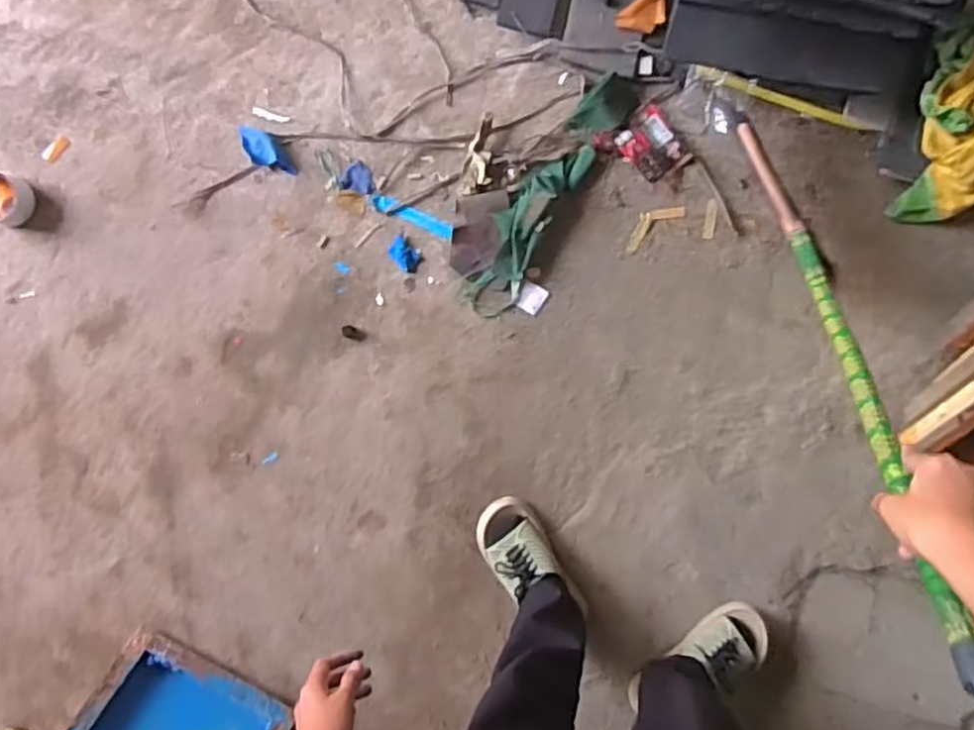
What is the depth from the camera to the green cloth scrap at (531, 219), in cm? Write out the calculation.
Edges: (584, 144), (480, 311)
Physical size across the view ≈ 30.6 cm
Apparent size = √((584 - 480)² + (311 - 144)²) = 197 px
Focal length ≈ 720 px
Depth = focal length · physical size / apparent size = 720 · 30.6 / 197 = 111.8 cm
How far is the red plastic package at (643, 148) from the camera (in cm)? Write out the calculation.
Edges: (606, 152), (663, 112)
Physical size across the view ≈ 10.7 cm
Apparent size = √((663 - 606)² + (152 - 112)²) = 70 px
Depth = focal length · physical size / apparent size = 720 · 10.7 / 70 = 110.1 cm
